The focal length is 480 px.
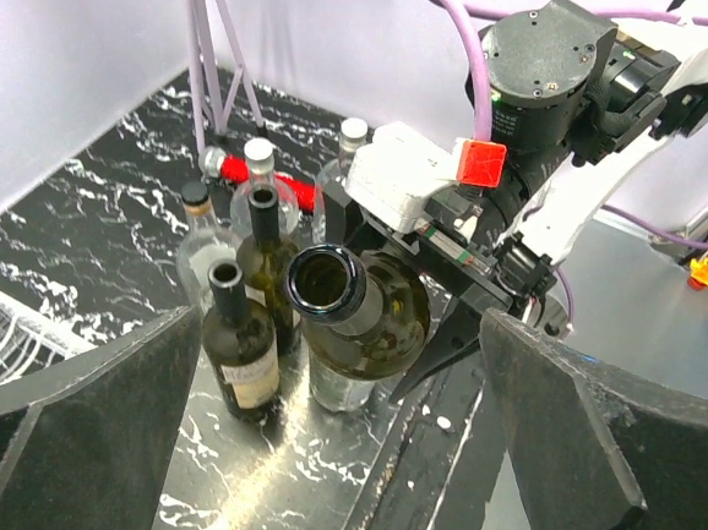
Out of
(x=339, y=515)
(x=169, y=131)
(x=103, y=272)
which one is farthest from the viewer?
(x=169, y=131)

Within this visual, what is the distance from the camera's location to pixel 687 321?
0.764 meters

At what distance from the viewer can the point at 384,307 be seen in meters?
0.240

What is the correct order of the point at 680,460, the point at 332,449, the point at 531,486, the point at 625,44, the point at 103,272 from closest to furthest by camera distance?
the point at 680,460 < the point at 531,486 < the point at 625,44 < the point at 332,449 < the point at 103,272

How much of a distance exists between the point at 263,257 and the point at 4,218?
53.9cm

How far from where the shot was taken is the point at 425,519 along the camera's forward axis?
22.57 inches

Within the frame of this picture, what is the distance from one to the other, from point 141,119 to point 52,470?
3.189ft

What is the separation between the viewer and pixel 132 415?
102mm

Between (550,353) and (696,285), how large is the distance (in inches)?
34.15

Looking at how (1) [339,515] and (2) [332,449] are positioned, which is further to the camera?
(2) [332,449]

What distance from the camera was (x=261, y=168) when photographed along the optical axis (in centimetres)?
56.7

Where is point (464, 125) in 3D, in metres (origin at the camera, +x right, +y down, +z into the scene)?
(0.203, -0.256, 0.881)

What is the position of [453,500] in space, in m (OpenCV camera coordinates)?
(0.122, 0.287, 0.587)

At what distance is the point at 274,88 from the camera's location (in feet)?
3.440

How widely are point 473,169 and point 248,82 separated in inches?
28.00

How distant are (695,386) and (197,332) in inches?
31.21

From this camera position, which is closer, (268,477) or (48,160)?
(268,477)

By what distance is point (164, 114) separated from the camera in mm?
931

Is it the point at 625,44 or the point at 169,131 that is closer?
the point at 625,44

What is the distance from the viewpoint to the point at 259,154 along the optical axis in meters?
0.556

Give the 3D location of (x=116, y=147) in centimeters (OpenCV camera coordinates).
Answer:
(-43.6, -21.7, 86.9)

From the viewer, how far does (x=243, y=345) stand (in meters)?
0.463

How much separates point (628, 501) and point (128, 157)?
93.6 cm
